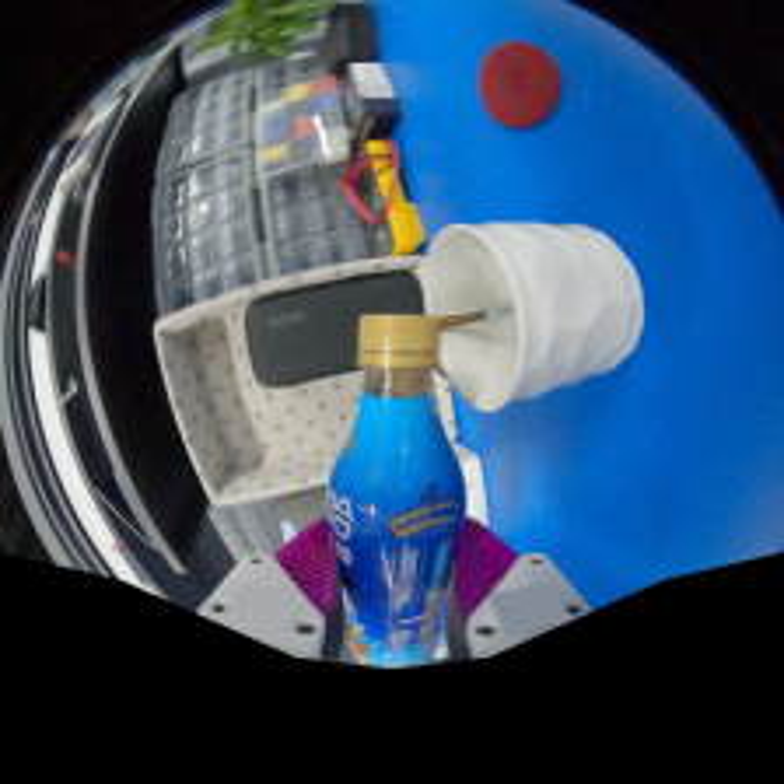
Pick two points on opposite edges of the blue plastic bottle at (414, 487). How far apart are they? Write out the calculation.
Physical span ≈ 4.5 cm
Opposite edges: (330, 482), (463, 491)
Span in pixels = √((463 − 330)² + (491 − 482)²) = 133 px
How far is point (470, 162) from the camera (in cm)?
20.5
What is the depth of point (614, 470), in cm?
16.0
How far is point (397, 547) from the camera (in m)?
0.090
